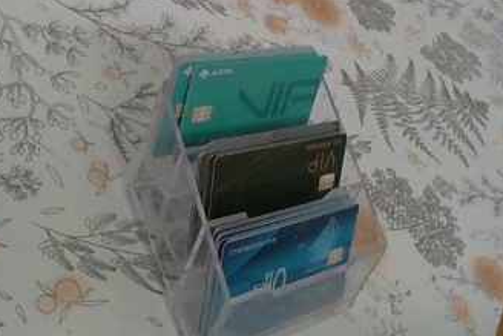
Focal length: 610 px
the blue card near column 284, row 247 separation from fingertips: 19.7 cm
axial distance tip to the black card near column 269, row 171: 17.7 cm
Euclidean distance to the teal VIP card near column 249, row 98 from fingertips: 21.0 cm
the black card near column 269, row 171 lateral offset: right by 3.3 cm
